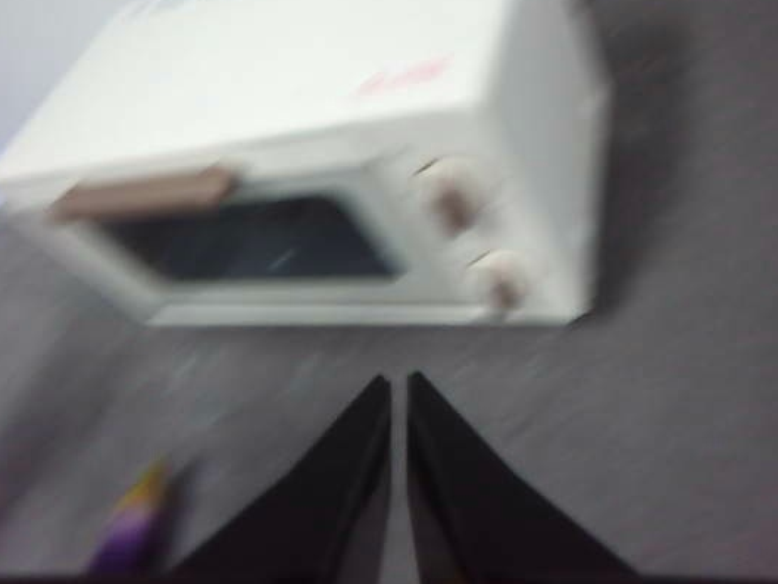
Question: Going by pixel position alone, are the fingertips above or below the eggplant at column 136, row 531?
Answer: above

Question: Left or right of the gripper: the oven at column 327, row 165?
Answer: left

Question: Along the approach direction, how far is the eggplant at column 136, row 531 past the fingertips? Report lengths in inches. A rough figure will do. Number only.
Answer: 9

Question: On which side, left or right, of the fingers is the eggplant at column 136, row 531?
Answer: left

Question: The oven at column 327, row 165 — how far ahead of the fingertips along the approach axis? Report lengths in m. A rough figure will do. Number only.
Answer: 0.22

